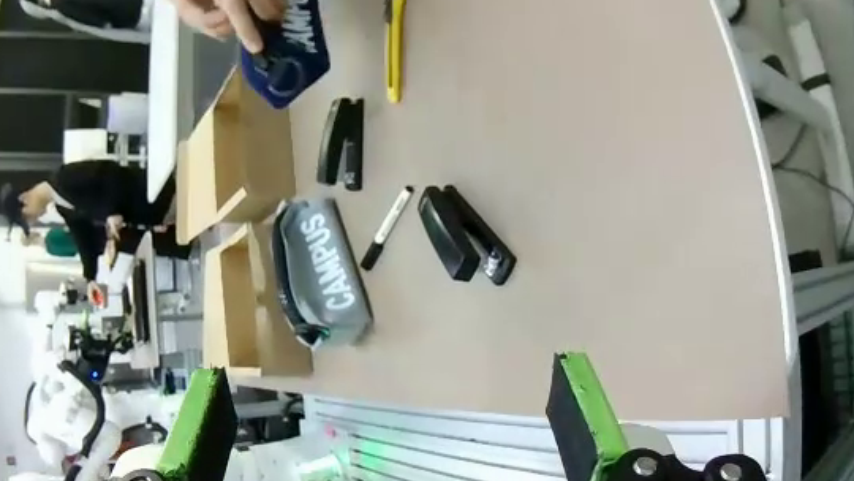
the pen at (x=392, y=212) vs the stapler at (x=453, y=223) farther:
The pen
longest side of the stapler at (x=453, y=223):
11.3 centimetres
